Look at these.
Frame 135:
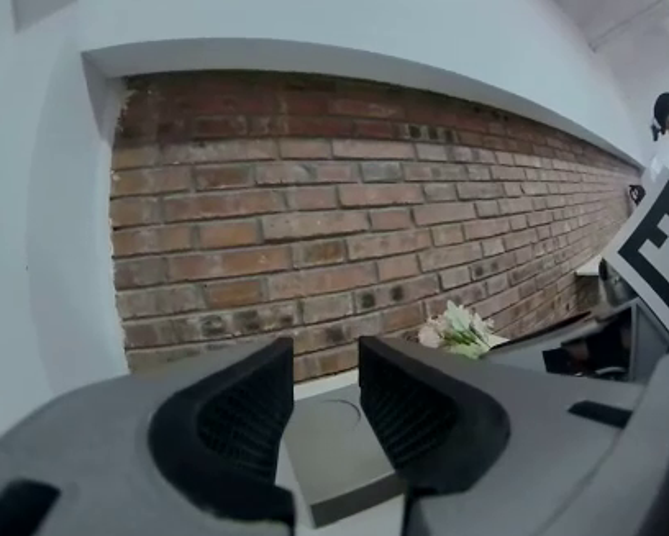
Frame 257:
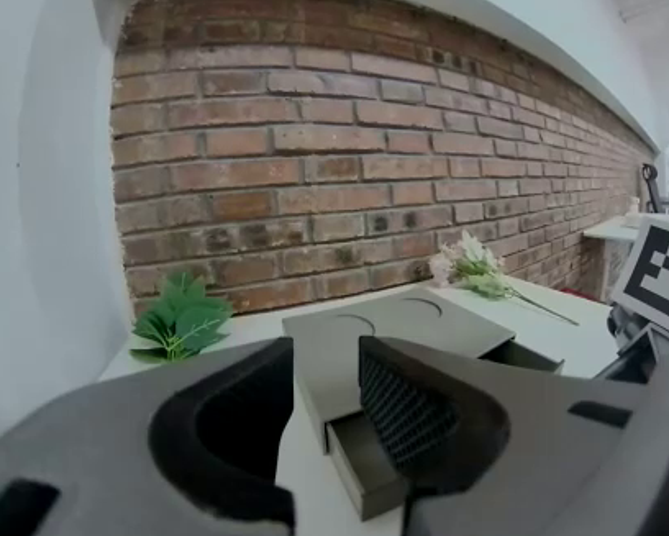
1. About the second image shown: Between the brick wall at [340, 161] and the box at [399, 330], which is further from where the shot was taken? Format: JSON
{"estimate": "brick wall"}
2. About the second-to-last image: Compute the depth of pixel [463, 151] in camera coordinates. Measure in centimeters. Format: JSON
{"estimate_cm": 66.0}
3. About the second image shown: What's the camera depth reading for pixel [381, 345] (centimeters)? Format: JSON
{"estimate_cm": 10.2}
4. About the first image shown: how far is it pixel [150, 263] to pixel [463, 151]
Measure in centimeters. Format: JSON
{"estimate_cm": 86.6}
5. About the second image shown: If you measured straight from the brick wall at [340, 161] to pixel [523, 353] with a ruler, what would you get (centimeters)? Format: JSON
{"estimate_cm": 42.5}
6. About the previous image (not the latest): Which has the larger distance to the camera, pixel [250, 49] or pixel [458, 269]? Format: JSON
{"estimate": "pixel [458, 269]"}
